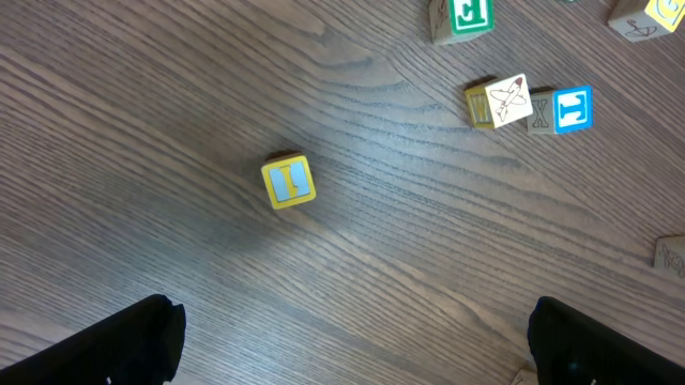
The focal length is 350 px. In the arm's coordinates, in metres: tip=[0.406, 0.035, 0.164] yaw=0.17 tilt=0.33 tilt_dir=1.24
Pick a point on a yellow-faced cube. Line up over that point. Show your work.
Yellow-faced cube: at (286, 172)
Going straight down, the gripper lands at: (306, 201)
Gap right in the image ≈ -0.014 m
Gap up in the image ≈ 0.025 m
Image right, in the arm's axes = (cos(yaw), sin(yaw)) = (cos(0.17), sin(0.17)) = (0.986, 0.169)
Image up, in the arm's axes = (-sin(yaw), cos(yaw)) = (-0.169, 0.986)
Move = gap right × image right + gap up × image up = -0.014 × (0.986, 0.169) + 0.025 × (-0.169, 0.986) = (-0.018, 0.022) m
Goal = tip + move = (0.406, 0.035) + (-0.018, 0.022) = (0.388, 0.057) m
Distance to move = √((-0.018)² + 0.022²) = 0.028 m
Lined up before the move (within 0.02 m)? 0.028 ≥ 0.02, so no
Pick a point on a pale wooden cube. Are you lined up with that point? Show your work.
Pale wooden cube: at (462, 17)
Going straight down, the gripper lands at: (306, 201)
Gap right in the image ≈ 0.100 m
Gap up in the image ≈ 0.124 m
Image right, in the arm's axes = (cos(yaw), sin(yaw)) = (cos(0.17), sin(0.17)) = (0.986, 0.169)
Image up, in the arm's axes = (-sin(yaw), cos(yaw)) = (-0.169, 0.986)
Move = gap right × image right + gap up × image up = 0.100 × (0.986, 0.169) + 0.124 × (-0.169, 0.986) = (0.078, 0.139) m
Goal = tip + move = (0.406, 0.035) + (0.078, 0.139) = (0.484, 0.174) m
Distance to move = √(0.078² + 0.139²) = 0.159 m
Lined up (within 0.02 m)? 0.159 ≥ 0.02, so no
